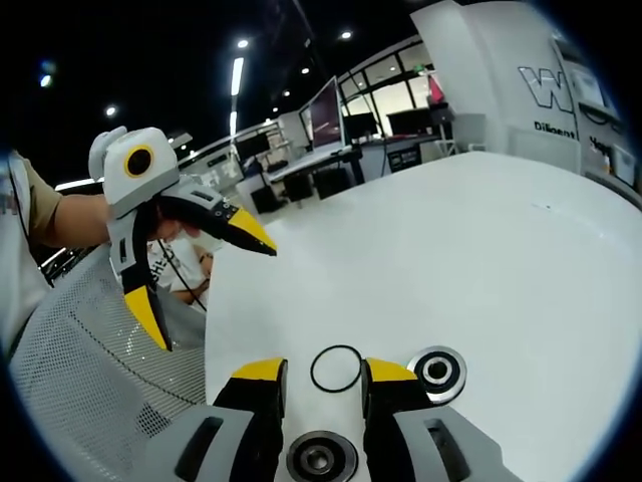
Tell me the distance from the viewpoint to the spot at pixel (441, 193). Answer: 0.394 metres or so.
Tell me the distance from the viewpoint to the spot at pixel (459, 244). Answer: 0.235 metres or so.
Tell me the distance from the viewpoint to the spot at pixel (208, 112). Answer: 2.915 metres or so.
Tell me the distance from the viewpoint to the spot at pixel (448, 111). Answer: 1.564 metres or so.
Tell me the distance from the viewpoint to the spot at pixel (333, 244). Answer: 0.332 metres or so.
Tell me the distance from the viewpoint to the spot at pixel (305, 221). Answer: 0.465 metres or so.
